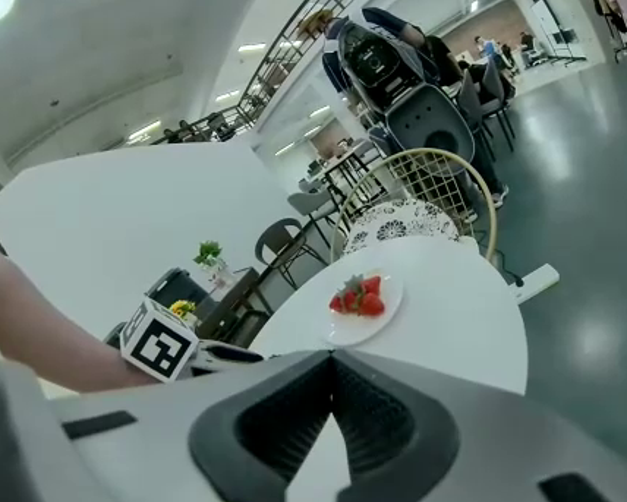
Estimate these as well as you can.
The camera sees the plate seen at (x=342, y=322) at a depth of 32.8 centimeters.
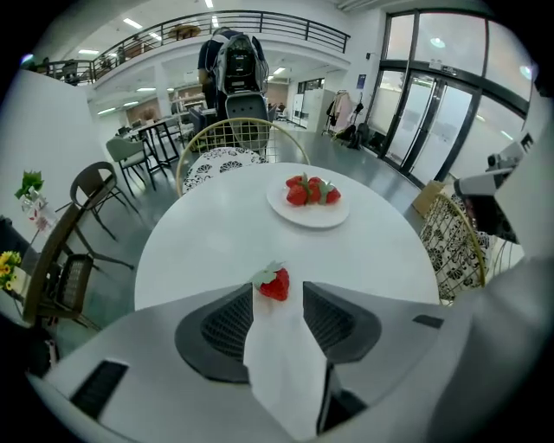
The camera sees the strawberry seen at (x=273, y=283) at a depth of 12.0 centimeters.
